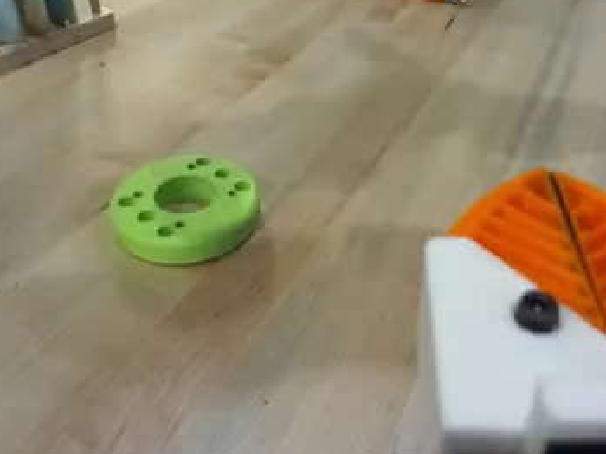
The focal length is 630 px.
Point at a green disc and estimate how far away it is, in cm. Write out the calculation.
Location: (186, 205)
Opposite edges: (108, 210), (258, 210)
Apparent size = 258 - 108 = 150 px
Actual size ≈ 8.8 cm
Distance = focal length * actual size / apparent size = 630 * 8.8 / 150 = 37.0 cm
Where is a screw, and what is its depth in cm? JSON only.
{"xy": [544, 323], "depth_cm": 10.7}
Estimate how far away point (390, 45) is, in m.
0.630
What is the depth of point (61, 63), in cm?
54.7
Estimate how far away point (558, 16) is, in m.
0.733
